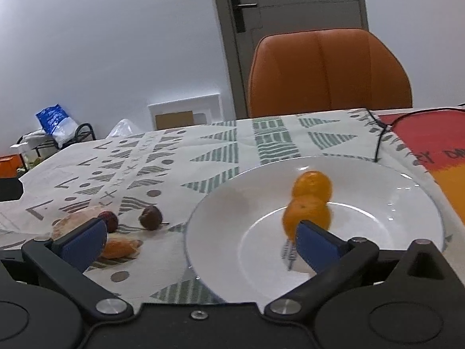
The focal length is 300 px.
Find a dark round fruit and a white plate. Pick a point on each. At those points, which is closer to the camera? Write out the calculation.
Dark round fruit: at (150, 217), depth ≈ 30.1 cm
White plate: at (390, 205), depth ≈ 22.2 cm
Depths: 22.2 < 30.1
Closer: white plate
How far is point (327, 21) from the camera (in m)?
1.51
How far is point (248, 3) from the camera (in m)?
1.56
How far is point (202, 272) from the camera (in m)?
0.19
